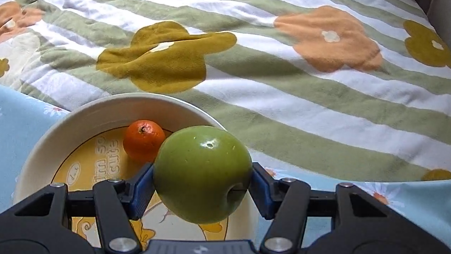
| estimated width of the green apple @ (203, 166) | 4.6 centimetres |
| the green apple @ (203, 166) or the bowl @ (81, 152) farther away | The bowl |
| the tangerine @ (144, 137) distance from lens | 21.1 centimetres |
